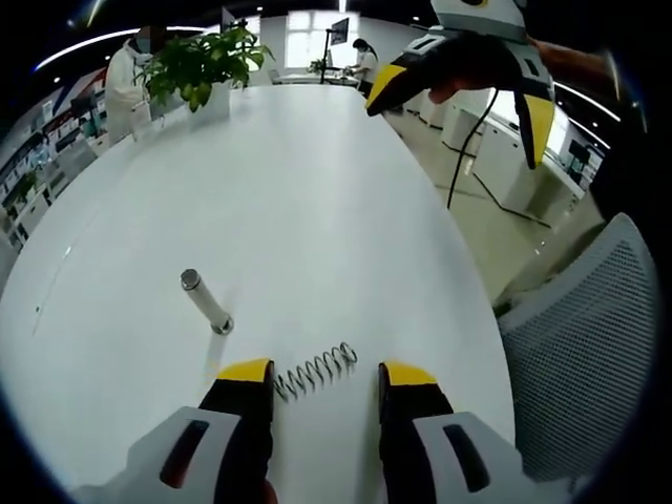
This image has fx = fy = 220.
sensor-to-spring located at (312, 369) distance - 12.8 centimetres
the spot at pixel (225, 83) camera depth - 43.5 centimetres
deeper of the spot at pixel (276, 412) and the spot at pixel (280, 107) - The spot at pixel (280, 107)
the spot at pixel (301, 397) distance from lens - 11.5 centimetres
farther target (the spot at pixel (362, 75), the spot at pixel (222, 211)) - The spot at pixel (362, 75)
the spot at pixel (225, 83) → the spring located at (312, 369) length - 72.3 centimetres
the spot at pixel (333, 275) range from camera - 17.6 centimetres
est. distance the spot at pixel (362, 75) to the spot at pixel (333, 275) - 330.7 centimetres
